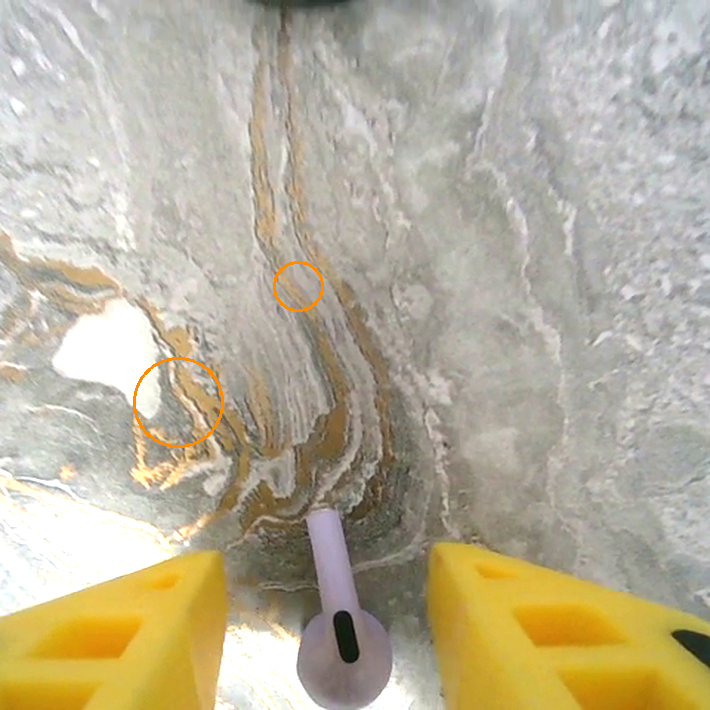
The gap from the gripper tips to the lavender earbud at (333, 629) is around 0.8 centimetres.
